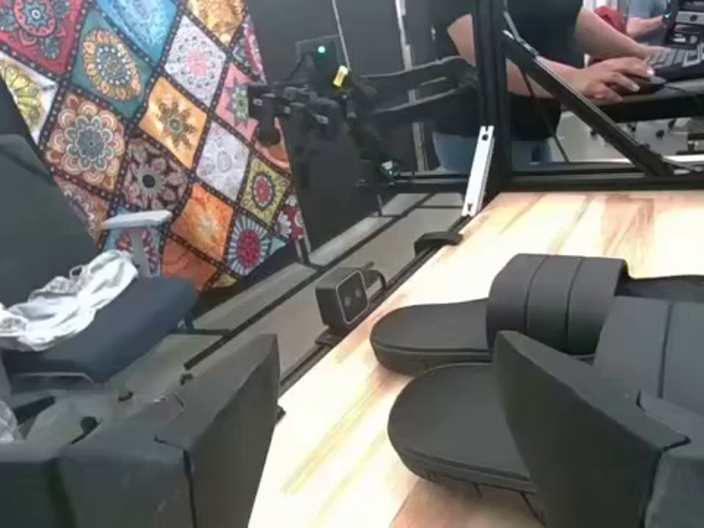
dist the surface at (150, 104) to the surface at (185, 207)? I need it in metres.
Approx. 0.48 m
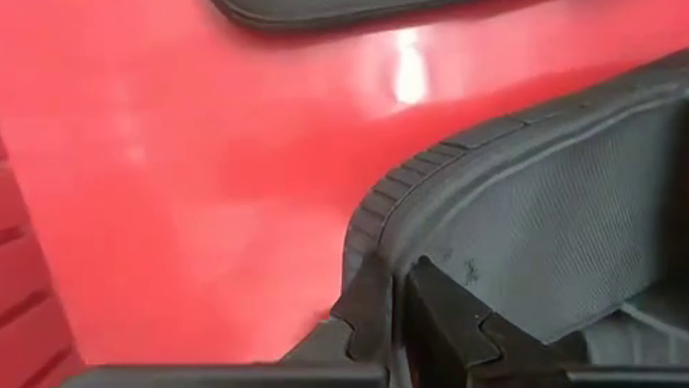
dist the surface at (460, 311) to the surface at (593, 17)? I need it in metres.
Approx. 0.21 m
